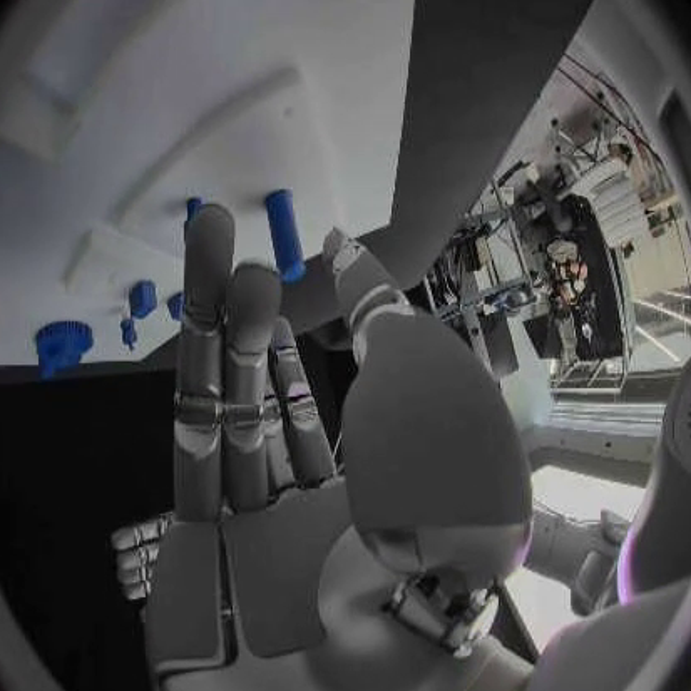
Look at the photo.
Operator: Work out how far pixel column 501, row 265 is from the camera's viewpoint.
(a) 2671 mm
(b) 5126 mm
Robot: (a)
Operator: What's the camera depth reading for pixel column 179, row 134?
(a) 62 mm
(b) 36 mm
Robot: (a)
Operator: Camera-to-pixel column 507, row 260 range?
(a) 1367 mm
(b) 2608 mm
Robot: (b)
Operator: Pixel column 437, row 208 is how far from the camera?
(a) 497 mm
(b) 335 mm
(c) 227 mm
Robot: (c)
